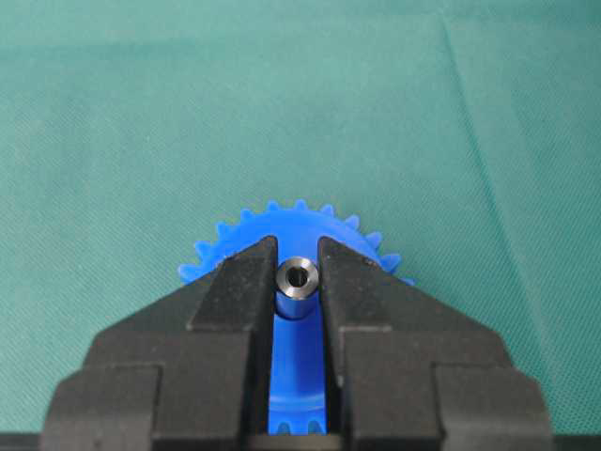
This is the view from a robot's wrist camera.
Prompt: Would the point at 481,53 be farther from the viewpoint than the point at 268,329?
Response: Yes

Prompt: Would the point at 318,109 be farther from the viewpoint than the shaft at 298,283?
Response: Yes

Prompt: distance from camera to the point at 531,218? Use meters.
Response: 0.240 meters

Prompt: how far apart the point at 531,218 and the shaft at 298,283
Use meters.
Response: 0.132 meters

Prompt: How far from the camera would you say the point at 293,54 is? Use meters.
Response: 0.273 meters

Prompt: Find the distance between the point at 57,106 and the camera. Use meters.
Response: 0.259 meters

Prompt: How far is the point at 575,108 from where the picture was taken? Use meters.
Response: 0.263 meters

